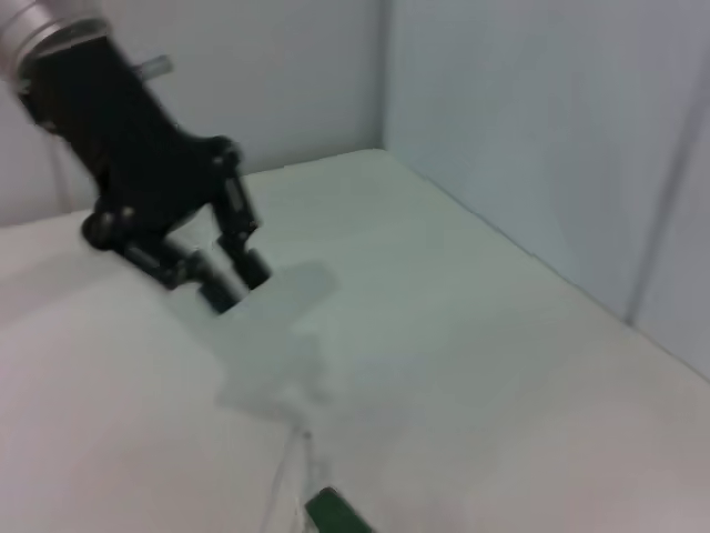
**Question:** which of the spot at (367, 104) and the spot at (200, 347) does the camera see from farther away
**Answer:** The spot at (367, 104) is farther.

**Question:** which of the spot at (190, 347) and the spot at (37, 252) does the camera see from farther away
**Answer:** The spot at (37, 252) is farther.

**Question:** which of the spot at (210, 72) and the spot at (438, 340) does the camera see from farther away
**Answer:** The spot at (210, 72) is farther.

